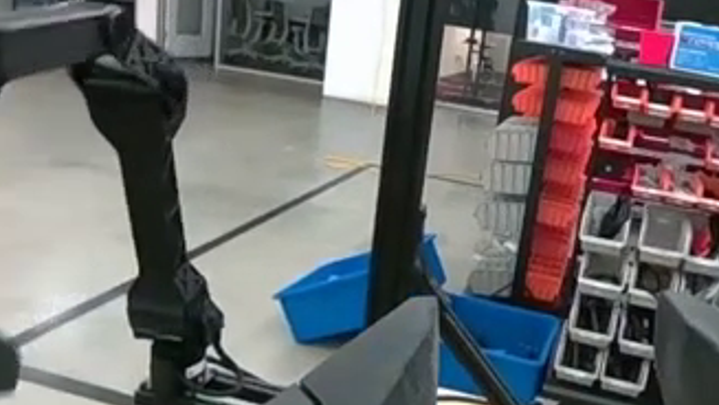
quick q: point (3, 309) farther from cam than point (627, 113)? True or false?
=> true
How far away does point (526, 42) sit from the point where this was shot?
=> 2.76 meters
Taking depth into account, what's the distance between point (194, 364) and point (717, 141)?
=> 1.87 meters
Order point (691, 71) and point (194, 364) by distance to the camera: which is closest?
=> point (194, 364)
